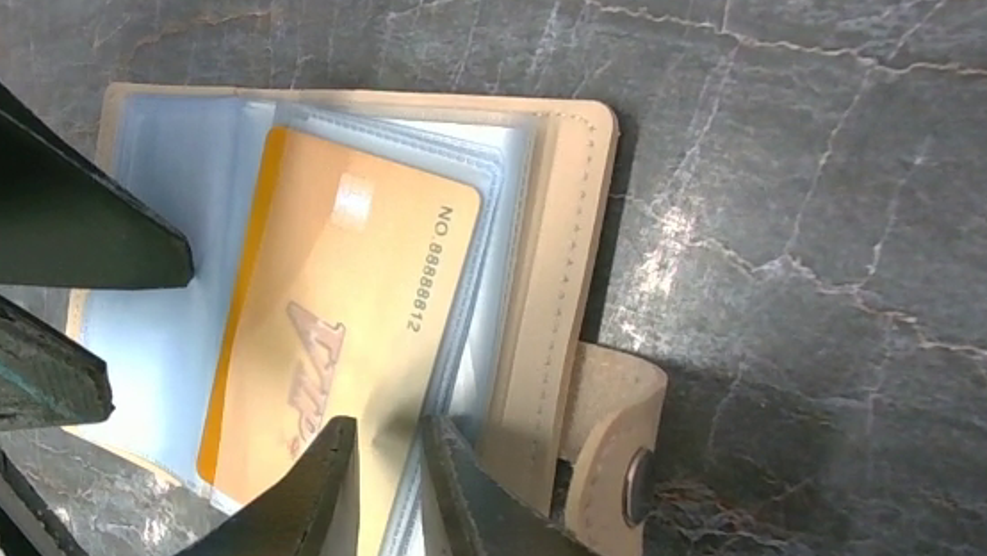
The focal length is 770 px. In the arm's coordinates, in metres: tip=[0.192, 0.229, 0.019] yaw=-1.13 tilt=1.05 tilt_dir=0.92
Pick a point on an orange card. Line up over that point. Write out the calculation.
Orange card: pixel (358, 305)
Going straight down, the gripper lands at: (403, 429)
Gap right in the image: about -0.010 m
Gap up in the image: about 0.025 m
Image right, in the arm's axes = (cos(yaw), sin(yaw)) = (cos(-1.13), sin(-1.13)) = (0.427, -0.904)
Image up, in the arm's axes = (-sin(yaw), cos(yaw)) = (0.904, 0.427)
Move = gap right * image right + gap up * image up = -0.010 * (0.427, -0.904) + 0.025 * (0.904, 0.427) = (0.018, 0.020) m
Goal = tip + move = (0.192, 0.229) + (0.018, 0.020) = (0.210, 0.249) m
Length of the move = sqrt(0.018^2 + 0.020^2) = 0.027 m
Already lined up (within 0.02 m)? 0.027 >= 0.02, so no
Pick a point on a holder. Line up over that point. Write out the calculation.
Holder: pixel (554, 269)
Going straight down, the gripper lands at: (403, 429)
Gap right in the image: about 0.032 m
Gap up in the image: about 0.029 m
Image right, in the arm's axes = (cos(yaw), sin(yaw)) = (cos(-1.13), sin(-1.13)) = (0.427, -0.904)
Image up, in the arm's axes = (-sin(yaw), cos(yaw)) = (0.904, 0.427)
Move = gap right * image right + gap up * image up = 0.032 * (0.427, -0.904) + 0.029 * (0.904, 0.427) = (0.040, -0.017) m
Goal = tip + move = (0.192, 0.229) + (0.040, -0.017) = (0.232, 0.212) m
Length of the move = sqrt(0.040^2 + (-0.017)^2) = 0.043 m
Already lined up (within 0.02 m)? 0.043 >= 0.02, so no
